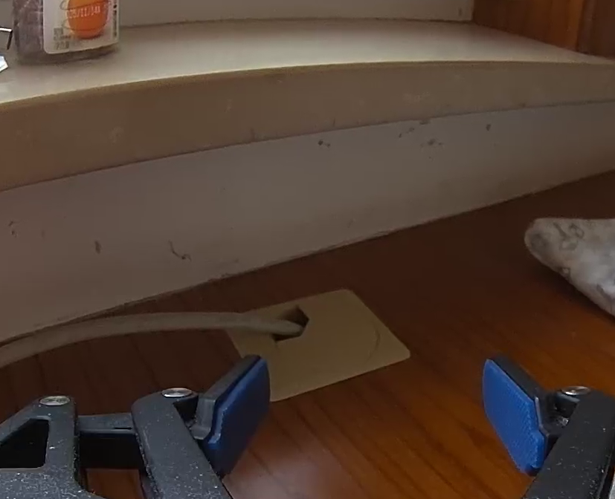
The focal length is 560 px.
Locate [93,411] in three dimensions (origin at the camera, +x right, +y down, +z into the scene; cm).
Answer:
(-8.3, 6.1, 20.0)

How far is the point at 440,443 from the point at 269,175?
0.147 metres

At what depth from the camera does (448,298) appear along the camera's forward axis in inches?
11.13

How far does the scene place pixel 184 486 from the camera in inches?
2.79

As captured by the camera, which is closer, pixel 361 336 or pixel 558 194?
pixel 361 336

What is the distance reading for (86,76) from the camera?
180 millimetres

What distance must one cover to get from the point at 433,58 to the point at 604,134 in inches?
11.07

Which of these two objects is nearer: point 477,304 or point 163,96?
point 163,96

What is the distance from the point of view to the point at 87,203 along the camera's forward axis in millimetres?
226

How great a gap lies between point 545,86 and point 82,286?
0.267 m

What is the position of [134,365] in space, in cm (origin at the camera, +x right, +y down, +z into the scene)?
(-7.2, 4.8, 22.3)

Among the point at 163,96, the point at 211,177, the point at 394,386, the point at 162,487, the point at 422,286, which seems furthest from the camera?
the point at 422,286

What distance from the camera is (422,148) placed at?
0.322 metres

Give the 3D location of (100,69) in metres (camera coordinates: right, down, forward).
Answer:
(-0.078, -0.065, 0.191)

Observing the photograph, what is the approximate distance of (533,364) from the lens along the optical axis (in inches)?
9.41

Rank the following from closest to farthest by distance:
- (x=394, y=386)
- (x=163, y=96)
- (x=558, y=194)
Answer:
1. (x=163, y=96)
2. (x=394, y=386)
3. (x=558, y=194)

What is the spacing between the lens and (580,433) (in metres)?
0.081

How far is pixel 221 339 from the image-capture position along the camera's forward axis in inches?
9.58

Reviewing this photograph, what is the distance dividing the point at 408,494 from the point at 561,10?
35.1cm

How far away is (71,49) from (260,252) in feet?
0.457

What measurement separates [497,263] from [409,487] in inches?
6.71

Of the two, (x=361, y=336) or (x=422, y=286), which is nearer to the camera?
(x=361, y=336)

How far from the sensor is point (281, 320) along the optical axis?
253 mm
